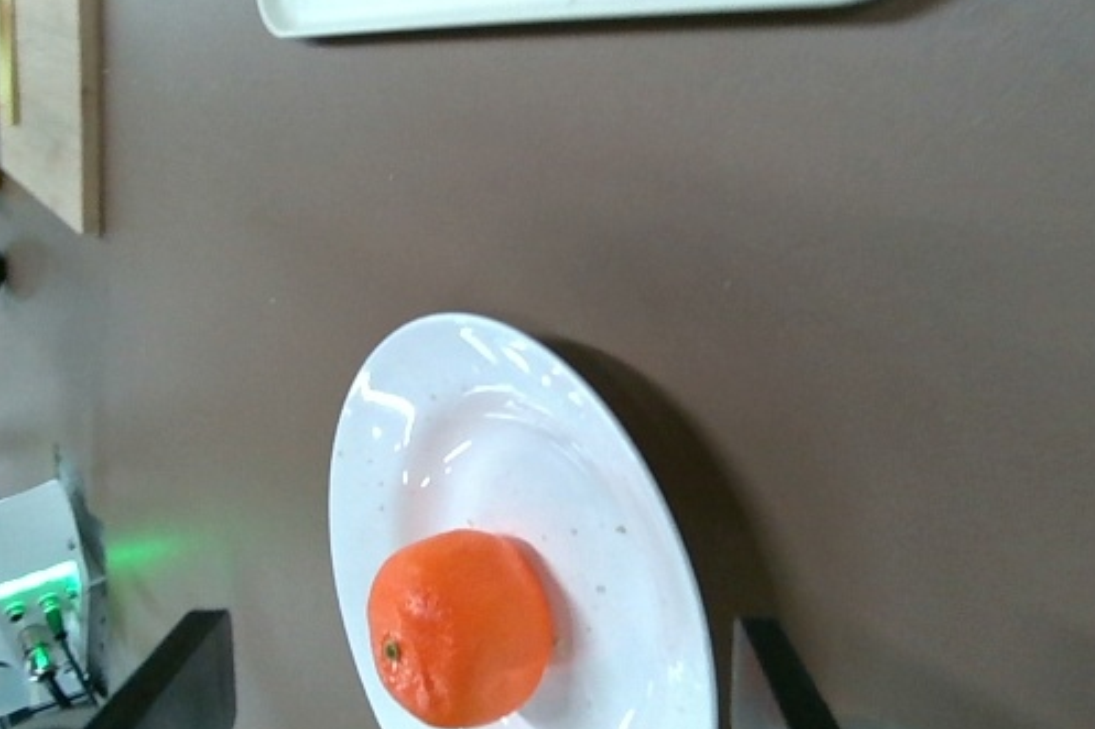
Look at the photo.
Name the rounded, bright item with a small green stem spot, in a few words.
An orange citrus fruit
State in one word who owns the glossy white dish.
Unknown
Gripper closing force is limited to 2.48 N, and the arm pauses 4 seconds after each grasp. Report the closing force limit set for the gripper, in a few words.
2.48 N
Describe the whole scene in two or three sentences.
An orange citrus fruit sits on a glossy white plate on a brown surface, with dark gripper fingers showing at the bottom edge. Part of a pale tray or dish is visible at the top, and a piece of light wood is at the upper left. At the lower left, a grey device with cables glows green.
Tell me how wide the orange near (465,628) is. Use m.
0.072 m
